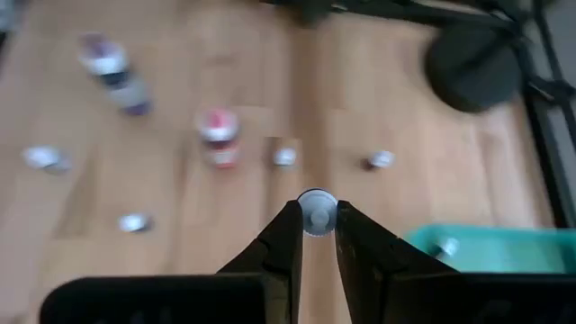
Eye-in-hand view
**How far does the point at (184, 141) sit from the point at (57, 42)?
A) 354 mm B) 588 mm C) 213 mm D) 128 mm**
C

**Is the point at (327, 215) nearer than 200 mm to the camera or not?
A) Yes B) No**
A

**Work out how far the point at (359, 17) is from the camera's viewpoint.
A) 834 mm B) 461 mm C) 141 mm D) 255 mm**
B

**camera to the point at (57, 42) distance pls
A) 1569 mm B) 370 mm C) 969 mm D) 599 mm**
B

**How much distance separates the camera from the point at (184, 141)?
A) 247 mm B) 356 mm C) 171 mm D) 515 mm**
B

